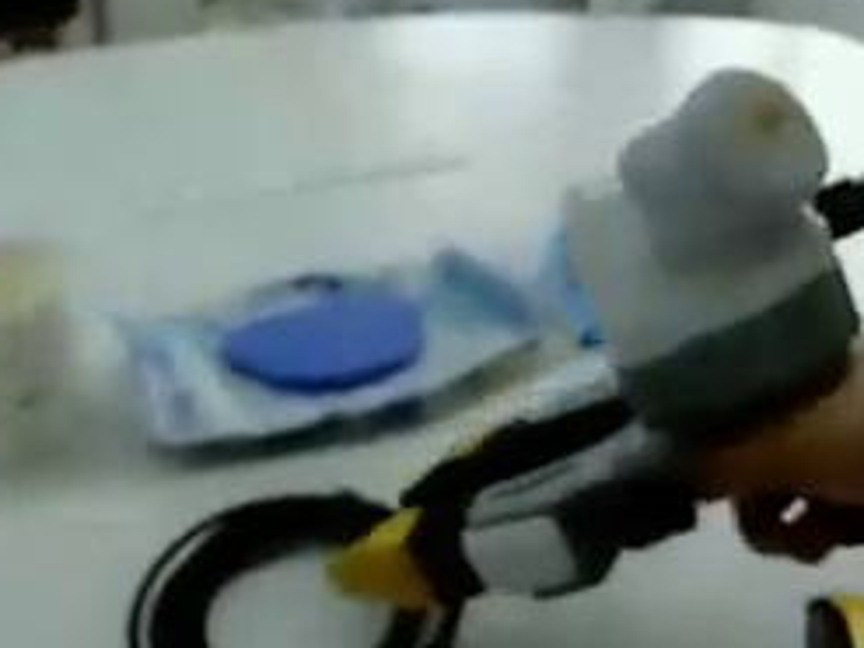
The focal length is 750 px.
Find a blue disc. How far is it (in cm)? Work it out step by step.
Position in the image: (348, 338)
Edges: (225, 336), (425, 336)
Apparent size = 425 − 225 = 200 px
Physical size ≈ 10.2 cm
Distance = focal length × physical size ÷ apparent size = 750 × 10.2 ÷ 200 = 38.2 cm
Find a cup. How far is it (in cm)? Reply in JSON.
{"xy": [5, 320], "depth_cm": 26.7}
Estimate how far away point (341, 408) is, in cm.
33.1
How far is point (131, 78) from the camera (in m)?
0.851
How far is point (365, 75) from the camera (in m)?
0.876
